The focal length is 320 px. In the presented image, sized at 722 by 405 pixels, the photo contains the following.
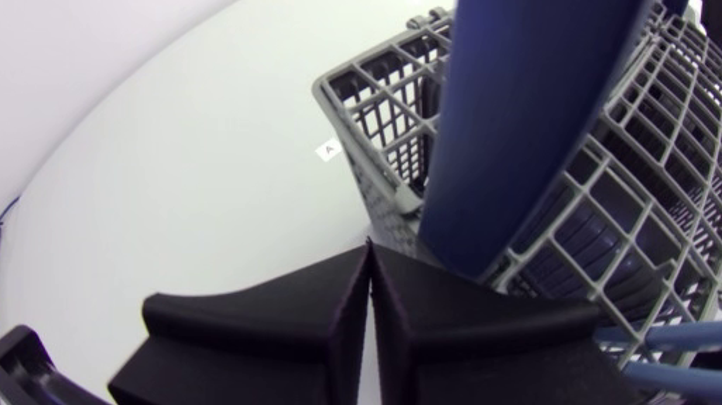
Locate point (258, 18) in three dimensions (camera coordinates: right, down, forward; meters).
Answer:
(-0.143, -0.246, 0.366)

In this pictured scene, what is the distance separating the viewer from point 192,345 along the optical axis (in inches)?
1.63

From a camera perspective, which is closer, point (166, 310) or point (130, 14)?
point (166, 310)

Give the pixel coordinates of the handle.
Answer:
(539, 79)

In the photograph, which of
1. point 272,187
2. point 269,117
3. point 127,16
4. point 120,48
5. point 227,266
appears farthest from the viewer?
point 120,48

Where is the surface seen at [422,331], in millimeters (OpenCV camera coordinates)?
(9, 19, 42)

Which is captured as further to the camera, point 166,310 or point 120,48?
point 120,48

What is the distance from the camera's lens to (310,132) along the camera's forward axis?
9.87 inches

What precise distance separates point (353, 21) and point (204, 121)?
7.80 inches

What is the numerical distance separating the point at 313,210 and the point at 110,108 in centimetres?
38.2

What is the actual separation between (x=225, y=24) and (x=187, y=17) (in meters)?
0.096

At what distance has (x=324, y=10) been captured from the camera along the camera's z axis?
34.5 cm

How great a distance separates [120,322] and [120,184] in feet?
0.484

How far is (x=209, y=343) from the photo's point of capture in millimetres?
41

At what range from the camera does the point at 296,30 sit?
0.332 meters

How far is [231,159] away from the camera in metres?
0.253

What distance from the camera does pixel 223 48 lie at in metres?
0.346

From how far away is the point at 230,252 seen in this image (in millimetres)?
214
